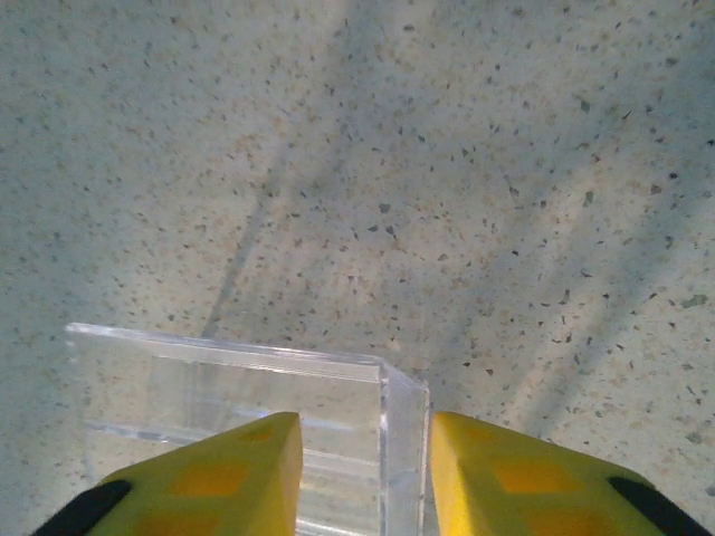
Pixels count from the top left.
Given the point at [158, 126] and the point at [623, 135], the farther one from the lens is the point at [158, 126].
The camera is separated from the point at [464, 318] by 16.1 cm.
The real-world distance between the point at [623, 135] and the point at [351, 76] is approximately 10.2 cm.
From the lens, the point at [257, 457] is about 7.0 cm away.
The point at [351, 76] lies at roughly 17.4 cm from the camera.
